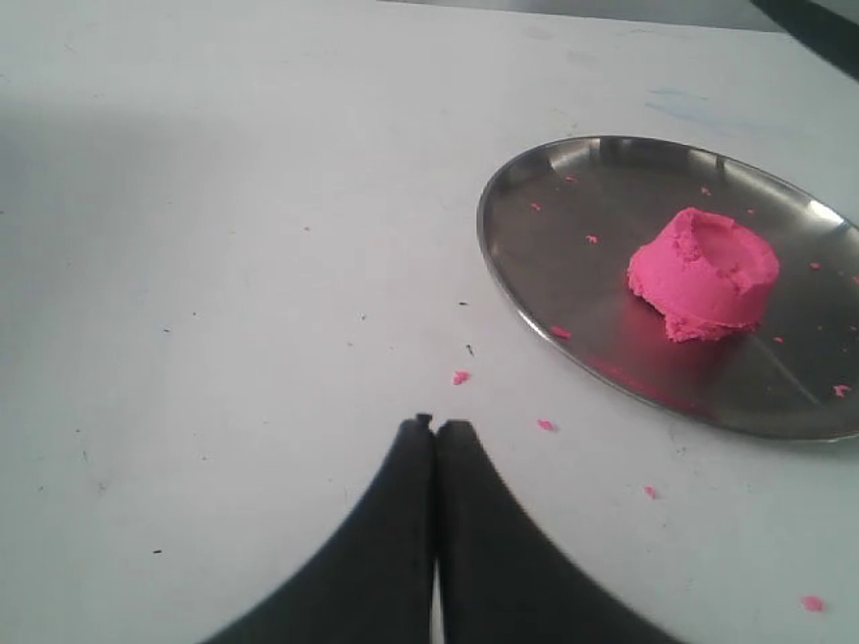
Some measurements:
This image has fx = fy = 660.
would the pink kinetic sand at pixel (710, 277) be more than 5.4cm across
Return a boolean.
true

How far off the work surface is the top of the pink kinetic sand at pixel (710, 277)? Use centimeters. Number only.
4.3

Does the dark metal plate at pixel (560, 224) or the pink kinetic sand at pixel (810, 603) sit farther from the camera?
dark metal plate

